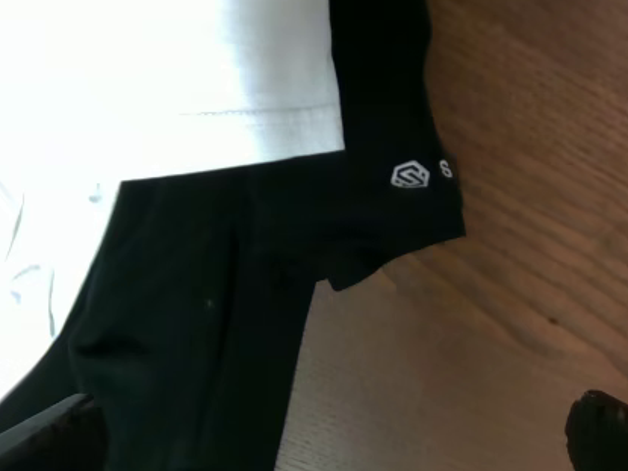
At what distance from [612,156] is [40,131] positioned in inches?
10.93

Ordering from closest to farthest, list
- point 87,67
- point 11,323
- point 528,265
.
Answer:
point 87,67
point 11,323
point 528,265

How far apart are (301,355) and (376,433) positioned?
0.210 ft

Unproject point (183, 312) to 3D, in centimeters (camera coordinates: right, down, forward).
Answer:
(-6.1, 3.7, 23.5)

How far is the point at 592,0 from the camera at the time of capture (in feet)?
0.787

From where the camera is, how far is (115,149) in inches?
8.63

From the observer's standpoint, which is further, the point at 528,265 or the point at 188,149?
the point at 528,265

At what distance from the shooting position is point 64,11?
8.19 inches

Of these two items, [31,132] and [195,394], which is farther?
[195,394]

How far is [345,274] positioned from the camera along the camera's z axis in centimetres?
22.6

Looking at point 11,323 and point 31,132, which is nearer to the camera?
point 31,132

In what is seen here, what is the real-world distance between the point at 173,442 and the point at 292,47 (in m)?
0.201

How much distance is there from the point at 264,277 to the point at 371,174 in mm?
72

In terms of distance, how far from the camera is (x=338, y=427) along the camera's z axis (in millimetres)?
273

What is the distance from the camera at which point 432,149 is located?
0.792 feet

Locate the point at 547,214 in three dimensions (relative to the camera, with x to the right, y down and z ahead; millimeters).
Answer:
(125, -11, 257)

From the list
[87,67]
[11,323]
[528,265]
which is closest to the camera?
[87,67]

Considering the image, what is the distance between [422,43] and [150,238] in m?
0.158

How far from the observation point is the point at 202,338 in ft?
0.788

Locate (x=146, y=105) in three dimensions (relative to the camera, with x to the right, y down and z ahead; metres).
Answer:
(-0.071, -0.056, 0.215)

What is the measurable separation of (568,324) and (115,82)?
25.9cm

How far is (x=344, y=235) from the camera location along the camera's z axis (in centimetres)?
22.6

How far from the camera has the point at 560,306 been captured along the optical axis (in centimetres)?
26.5
